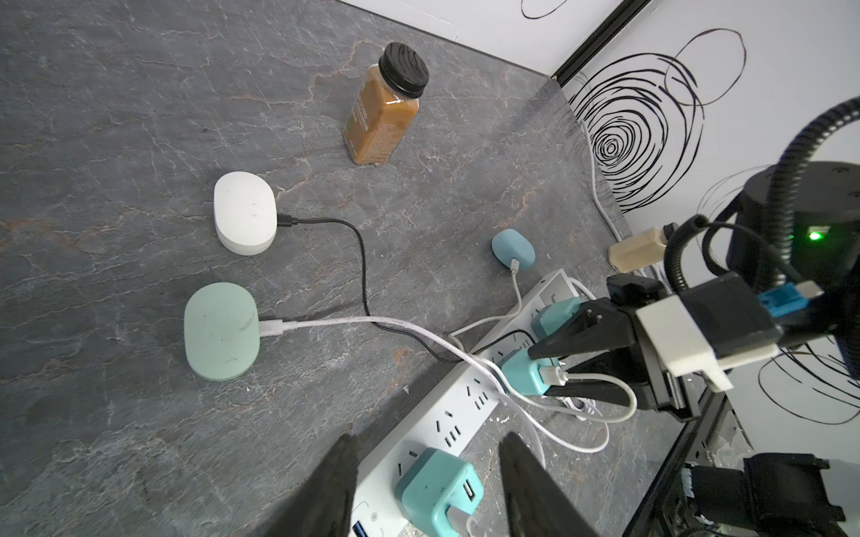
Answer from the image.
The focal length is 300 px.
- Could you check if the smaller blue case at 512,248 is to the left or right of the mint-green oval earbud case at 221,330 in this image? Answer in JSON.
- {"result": "right"}
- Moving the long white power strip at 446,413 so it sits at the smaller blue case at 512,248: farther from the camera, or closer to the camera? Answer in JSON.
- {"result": "farther"}
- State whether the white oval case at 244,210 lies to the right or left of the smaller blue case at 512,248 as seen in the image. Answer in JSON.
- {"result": "left"}
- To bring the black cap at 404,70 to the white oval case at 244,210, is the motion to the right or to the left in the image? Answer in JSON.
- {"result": "left"}
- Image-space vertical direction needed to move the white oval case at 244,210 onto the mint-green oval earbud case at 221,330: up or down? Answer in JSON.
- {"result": "down"}
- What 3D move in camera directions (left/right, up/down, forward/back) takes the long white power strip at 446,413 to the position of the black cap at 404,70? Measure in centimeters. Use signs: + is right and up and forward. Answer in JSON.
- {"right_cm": -3.5, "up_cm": 26.8, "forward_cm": -0.2}
